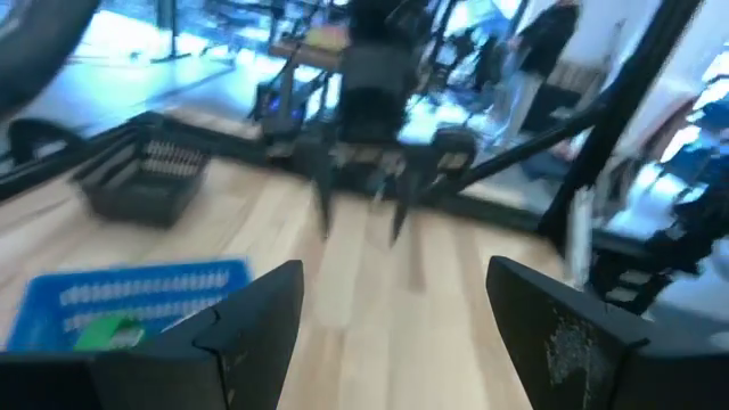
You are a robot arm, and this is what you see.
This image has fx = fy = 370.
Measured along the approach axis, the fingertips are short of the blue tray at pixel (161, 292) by 16.9 cm.
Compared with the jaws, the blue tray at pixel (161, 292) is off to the left.
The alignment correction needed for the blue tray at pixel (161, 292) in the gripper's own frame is 18.4 cm to the left and 11.6 cm down.
